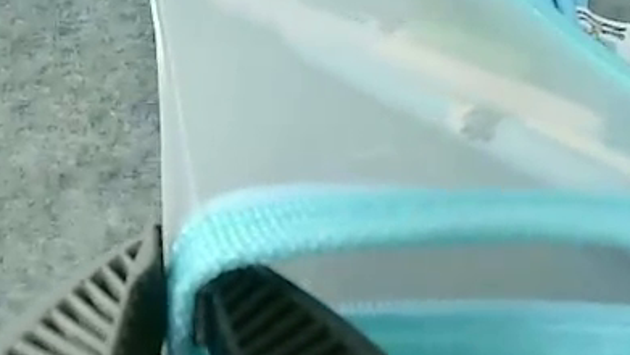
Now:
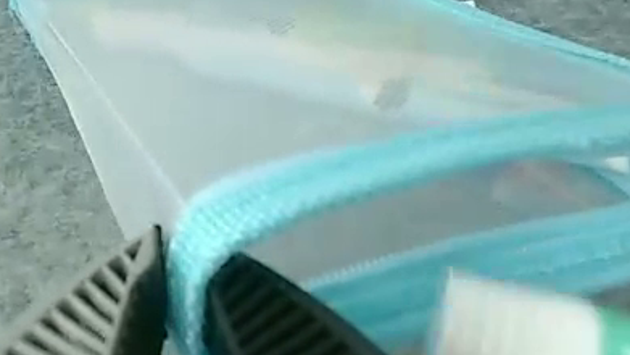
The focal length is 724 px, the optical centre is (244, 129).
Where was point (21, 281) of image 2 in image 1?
[139, 222]
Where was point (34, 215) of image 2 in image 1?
[157, 158]
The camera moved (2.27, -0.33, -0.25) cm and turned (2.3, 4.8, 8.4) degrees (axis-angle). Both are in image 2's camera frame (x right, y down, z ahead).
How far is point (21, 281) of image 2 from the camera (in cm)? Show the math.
In image 1: (139, 222)
Lens distortion: small
With the camera's turn undone = (139, 222) rotated by (-2.3, -4.8, -8.4) degrees = (93, 272)
Shift in x = 93 - 21 = 72 px
Pixels from centre = 93 - 244 = -151 px
Depth = (focal length * move right - pixels from centre * move ahead) / shift = (724 * 2.27 - (-151) * (-0.25)) / 72 = (1643.48 - 37.75) / 72 = 1605.73 / 72 = 22.3 cm
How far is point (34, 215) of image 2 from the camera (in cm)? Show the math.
In image 1: (157, 158)
Lens distortion: small
With the camera's turn undone = (157, 158) rotated by (-2.3, -4.8, -8.4) degrees = (102, 205)
Shift in x = 102 - 34 = 68 px
Pixels from centre = 102 - 244 = -142 px
Depth = (focal length * move right - pixels from centre * move ahead) / shift = (724 * 2.27 - (-142) * (-0.25)) / 68 = (1643.48 - 35.5) / 68 = 1607.98 / 68 = 23.6 cm
